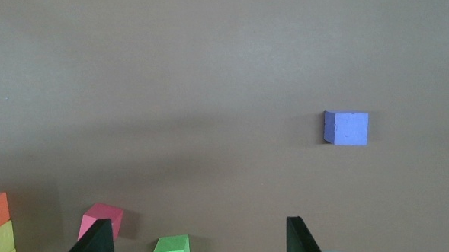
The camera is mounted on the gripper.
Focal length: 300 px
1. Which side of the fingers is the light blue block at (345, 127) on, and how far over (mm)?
237 millimeters to the right, approximately.
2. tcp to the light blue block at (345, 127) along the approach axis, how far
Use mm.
357 millimeters more.
